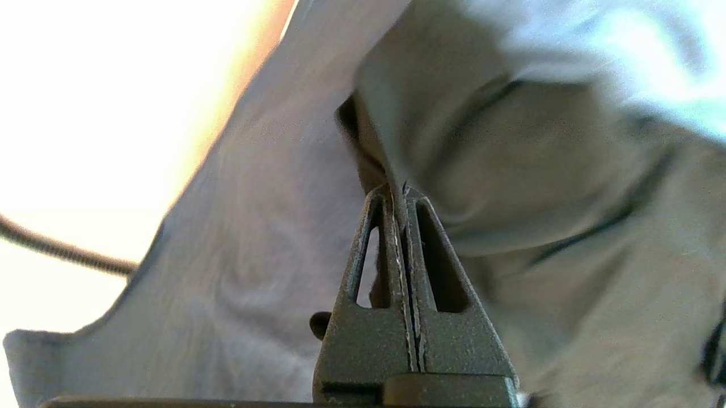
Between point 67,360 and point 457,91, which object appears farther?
point 67,360

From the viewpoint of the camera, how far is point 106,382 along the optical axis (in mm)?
283

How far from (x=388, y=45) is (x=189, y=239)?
0.23 m

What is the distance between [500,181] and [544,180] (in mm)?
24

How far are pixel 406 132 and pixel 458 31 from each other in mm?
52

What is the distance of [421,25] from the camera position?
0.541ft

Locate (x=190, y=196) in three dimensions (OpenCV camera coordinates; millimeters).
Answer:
(-149, -11, 318)

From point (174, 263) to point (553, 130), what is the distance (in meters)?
0.29

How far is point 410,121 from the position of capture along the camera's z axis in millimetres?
162

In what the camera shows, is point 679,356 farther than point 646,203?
Yes

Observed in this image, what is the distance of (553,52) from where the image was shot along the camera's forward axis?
0.561 ft

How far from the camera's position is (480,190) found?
6.54 inches

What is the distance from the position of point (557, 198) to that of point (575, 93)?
4.9cm

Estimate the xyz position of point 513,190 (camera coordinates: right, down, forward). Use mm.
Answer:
(69, -9, 170)

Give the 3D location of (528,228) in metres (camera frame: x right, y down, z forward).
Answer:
(0.079, 0.009, 0.177)

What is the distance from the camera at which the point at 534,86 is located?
0.17 m

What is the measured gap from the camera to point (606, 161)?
0.590 feet

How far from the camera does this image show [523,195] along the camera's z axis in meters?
0.17

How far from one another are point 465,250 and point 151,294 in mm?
259

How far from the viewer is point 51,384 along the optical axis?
0.28 metres
